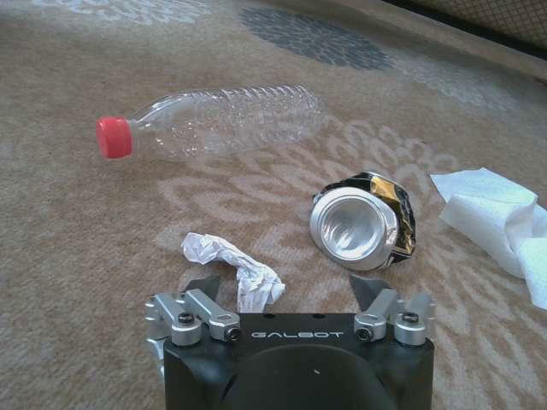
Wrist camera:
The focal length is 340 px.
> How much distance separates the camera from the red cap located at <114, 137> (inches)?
10.0 inches.
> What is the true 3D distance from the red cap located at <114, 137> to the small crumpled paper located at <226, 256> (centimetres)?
12.6 centimetres.
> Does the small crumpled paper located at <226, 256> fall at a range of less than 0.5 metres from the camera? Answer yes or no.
Yes.
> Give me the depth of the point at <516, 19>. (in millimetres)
1461 millimetres.
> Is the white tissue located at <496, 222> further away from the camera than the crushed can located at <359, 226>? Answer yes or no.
Yes.
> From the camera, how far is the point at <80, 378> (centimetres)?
16.5 centimetres.
